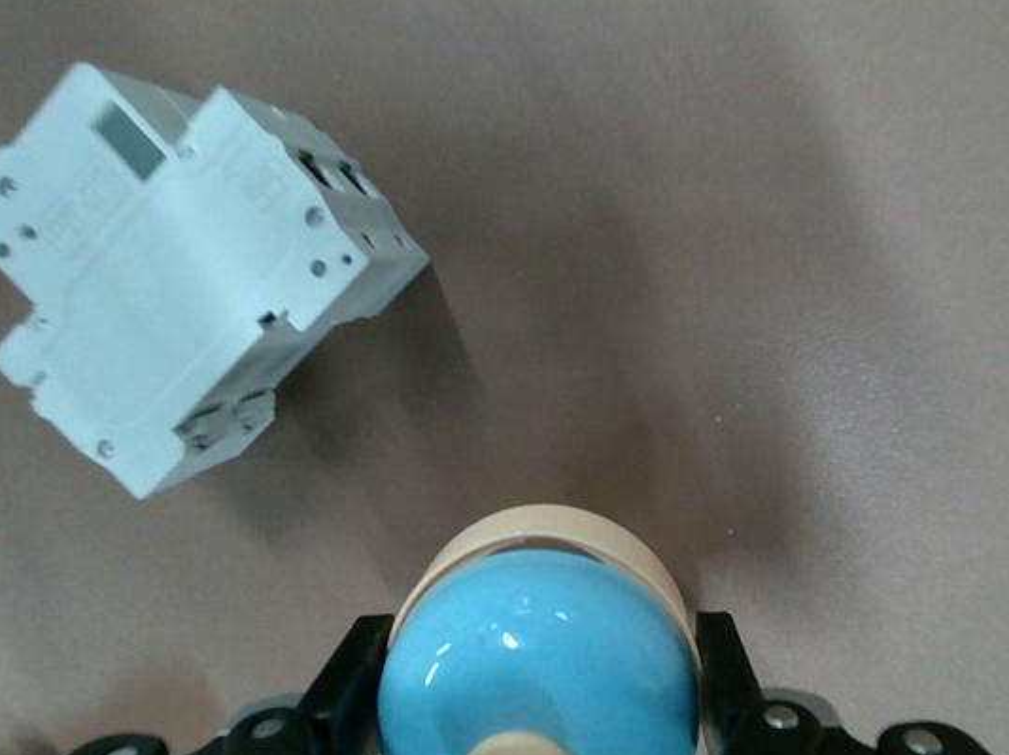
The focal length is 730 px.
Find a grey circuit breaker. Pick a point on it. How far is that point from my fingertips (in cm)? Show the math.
Where the fingertips would meet: pixel (543, 642), depth ≈ 16.4 cm
Grey circuit breaker: pixel (171, 278), depth ≈ 14.1 cm
Ahead = object depth - fingertip depth = 14.1 - 16.4 = -2.3 cm
Right of the fingertips ≈ -7.1 cm
Down from the fingertips ≈ -7.9 cm
Straight-line distance = √(ahead² + right² + down²) = √((-2.3)² + (-7.1)² + (-7.9)²) = 10.9 cm
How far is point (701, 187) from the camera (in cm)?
16.0
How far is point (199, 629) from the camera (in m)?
0.19
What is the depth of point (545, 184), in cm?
16.4
